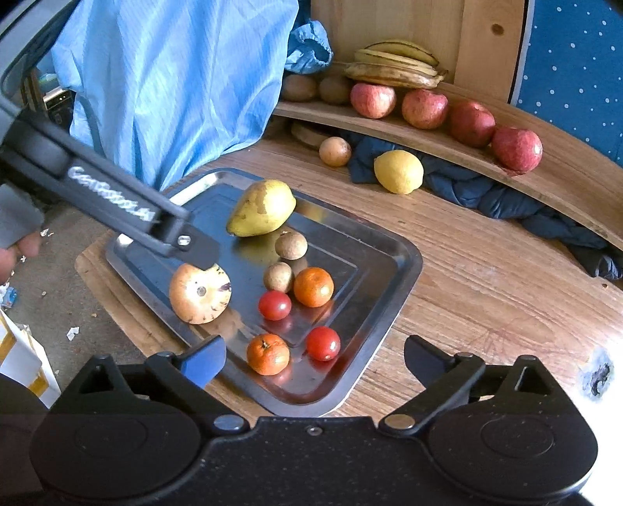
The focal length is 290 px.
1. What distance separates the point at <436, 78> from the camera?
I'd say 32.1 cm.
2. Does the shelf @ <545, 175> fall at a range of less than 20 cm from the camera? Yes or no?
No.
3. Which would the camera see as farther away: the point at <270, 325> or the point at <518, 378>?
Looks like the point at <270, 325>.
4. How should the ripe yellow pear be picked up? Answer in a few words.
Gently, to avoid bruising it.
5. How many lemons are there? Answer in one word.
One.
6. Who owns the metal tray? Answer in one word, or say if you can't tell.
Unknown; the photo can't tell me that.
